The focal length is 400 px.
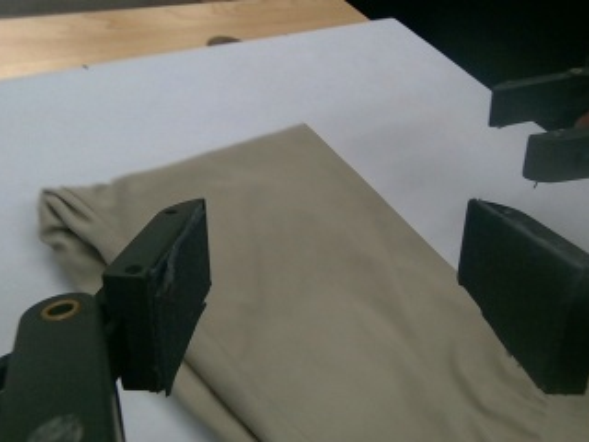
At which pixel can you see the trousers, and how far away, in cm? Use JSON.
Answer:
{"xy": [300, 267], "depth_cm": 23.1}

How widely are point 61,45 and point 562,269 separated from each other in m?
0.374

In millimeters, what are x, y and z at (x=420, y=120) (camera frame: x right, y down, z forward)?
(118, -94, 375)

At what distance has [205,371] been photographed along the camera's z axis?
17.8 centimetres

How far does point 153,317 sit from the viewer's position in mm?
69

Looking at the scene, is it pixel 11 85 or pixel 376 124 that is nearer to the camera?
pixel 11 85

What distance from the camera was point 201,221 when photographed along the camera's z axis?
9.4cm

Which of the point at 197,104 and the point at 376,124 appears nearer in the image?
the point at 197,104

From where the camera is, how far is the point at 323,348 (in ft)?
0.669

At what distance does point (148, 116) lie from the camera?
27.0cm

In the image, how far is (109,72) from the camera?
0.286m

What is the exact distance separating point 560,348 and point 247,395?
0.458ft

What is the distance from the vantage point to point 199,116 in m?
0.286

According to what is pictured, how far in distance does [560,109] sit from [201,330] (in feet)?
0.736

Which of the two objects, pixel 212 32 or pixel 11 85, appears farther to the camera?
pixel 212 32

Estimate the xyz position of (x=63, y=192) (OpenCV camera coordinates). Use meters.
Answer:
(-0.121, -0.015, 0.209)

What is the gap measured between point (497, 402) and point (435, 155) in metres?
0.204

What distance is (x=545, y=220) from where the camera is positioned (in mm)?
337
